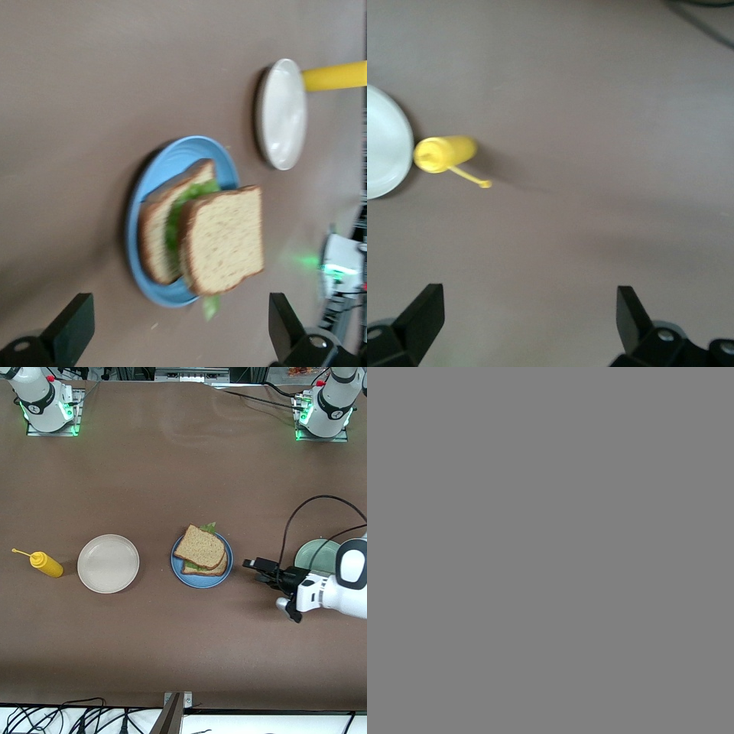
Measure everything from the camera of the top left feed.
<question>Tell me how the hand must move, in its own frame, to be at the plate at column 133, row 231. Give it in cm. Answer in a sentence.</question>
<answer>Move 5.6 centimeters to the left, 0.8 centimeters up and 12.5 centimeters forward.</answer>
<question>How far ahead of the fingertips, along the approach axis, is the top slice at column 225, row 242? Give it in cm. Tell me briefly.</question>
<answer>Still 16.9 centimeters.</answer>
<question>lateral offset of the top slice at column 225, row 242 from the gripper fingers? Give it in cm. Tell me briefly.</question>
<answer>3.7 centimeters to the right, more or less.</answer>
